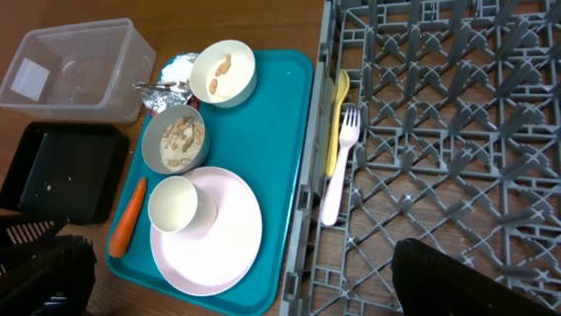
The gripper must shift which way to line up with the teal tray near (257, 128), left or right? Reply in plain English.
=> I'd say right.
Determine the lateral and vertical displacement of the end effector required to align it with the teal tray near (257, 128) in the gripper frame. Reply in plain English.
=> Move the gripper 2.2 cm right and 13.4 cm down.
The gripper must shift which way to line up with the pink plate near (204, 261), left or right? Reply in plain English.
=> I'd say left.
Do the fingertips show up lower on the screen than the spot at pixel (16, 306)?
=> No.
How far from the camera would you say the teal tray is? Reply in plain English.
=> Looks like 52.1 cm.
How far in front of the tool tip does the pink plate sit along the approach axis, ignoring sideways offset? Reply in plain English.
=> About 28.4 cm, forward only.
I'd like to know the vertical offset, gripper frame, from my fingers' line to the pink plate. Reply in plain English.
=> The pink plate is 29.5 cm down.
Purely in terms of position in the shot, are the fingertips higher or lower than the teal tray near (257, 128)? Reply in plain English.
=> The fingertips are lower in the shot.
